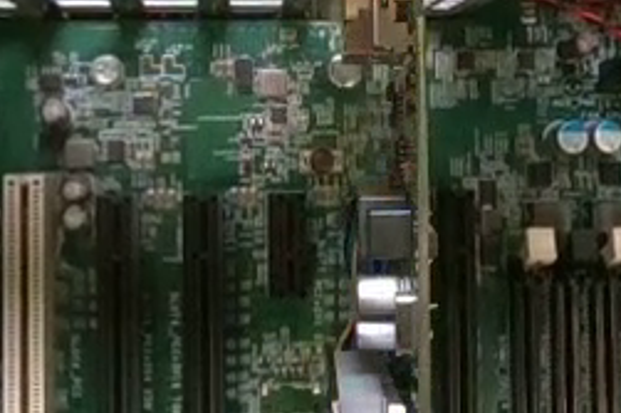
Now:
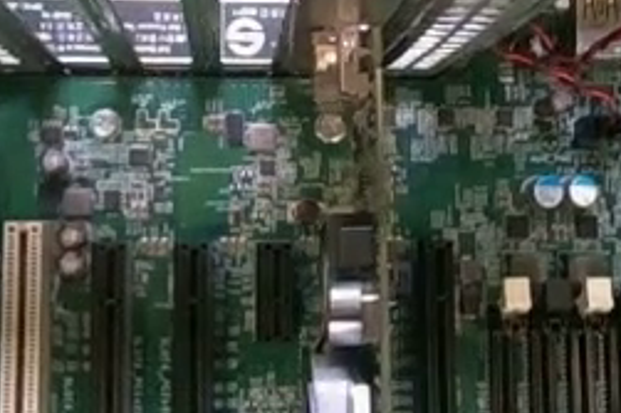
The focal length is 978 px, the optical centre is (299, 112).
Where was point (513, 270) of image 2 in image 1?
[536, 220]
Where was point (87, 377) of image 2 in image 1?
[95, 334]
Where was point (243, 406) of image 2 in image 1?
[256, 362]
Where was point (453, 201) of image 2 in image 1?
[473, 148]
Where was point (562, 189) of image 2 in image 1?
[587, 134]
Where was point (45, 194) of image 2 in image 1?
[46, 145]
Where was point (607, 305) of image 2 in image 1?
out of view
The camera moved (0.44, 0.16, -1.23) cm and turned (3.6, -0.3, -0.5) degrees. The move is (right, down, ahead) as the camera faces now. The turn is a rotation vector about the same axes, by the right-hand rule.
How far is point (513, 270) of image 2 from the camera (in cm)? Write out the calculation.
In image 1: (536, 220)
Lens distortion: small
With the camera's turn undone = (536, 220) rotated by (-3.6, 0.3, 0.5) degrees = (542, 285)
Parallax in x = 542 − 513 = 29 px
Pixels from centre = 542 − 299 = 243 px
Depth = (focal length × move right − pixels from centre × move ahead) / parallax = (978 × 0.44 − 243 × (-1.23)) / 29 = (430.32 − (-298.89)) / 29 = 729.21 / 29 = 25.1 cm
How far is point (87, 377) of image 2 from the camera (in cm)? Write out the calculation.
In image 1: (95, 334)
Lens distortion: small
With the camera's turn undone = (95, 334) rotated by (-3.6, 0.3, 0.5) degrees = (95, 398)
Parallax in y = 398 − 377 = 21 px
Pixels from centre = 398 − 112 = 286 px
Depth = (focal length × move down − pixels from centre × move ahead) / parallax = (978 × 0.16 − 286 × (-1.23)) / 21 = (156.48 − (-351.78)) / 21 = 508.26 / 21 = 24.2 cm
